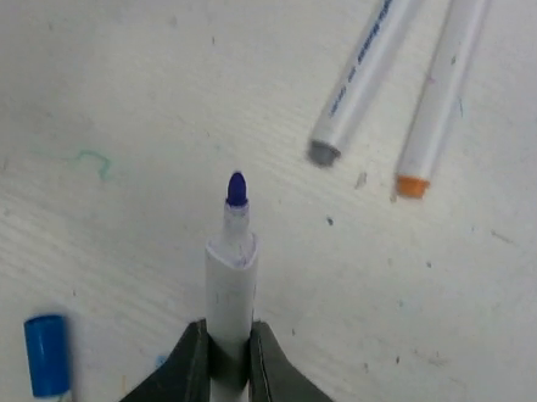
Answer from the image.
Input: Estimate depth: the light blue cap near [44, 333]. (in cm)
Output: 18.8
Input: What length does the light blue cap near [44, 333] have? (in cm)
Output: 3.2
Input: Could you tell me how far apart the orange cap near [409, 186] and the light blue cap near [44, 333] really are? (in cm)
Output: 15.6
